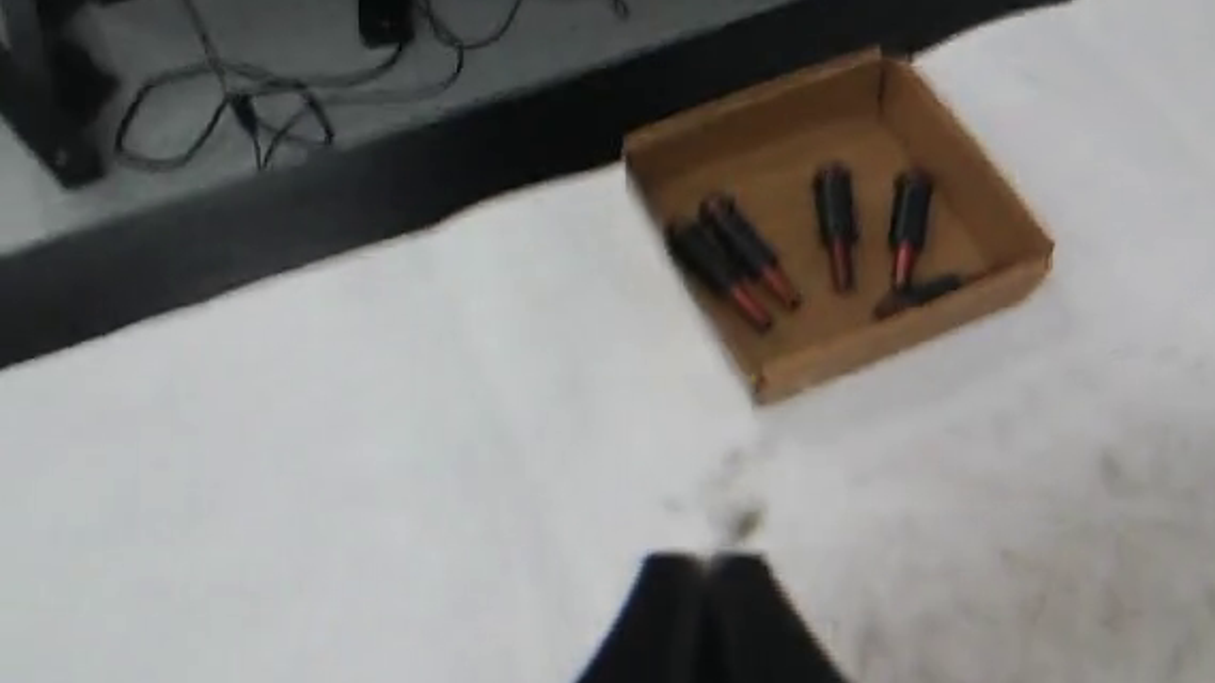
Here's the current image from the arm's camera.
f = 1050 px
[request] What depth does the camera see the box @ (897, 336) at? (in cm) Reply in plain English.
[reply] Approximately 50.7 centimeters.
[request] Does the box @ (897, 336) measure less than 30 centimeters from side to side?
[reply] Yes.
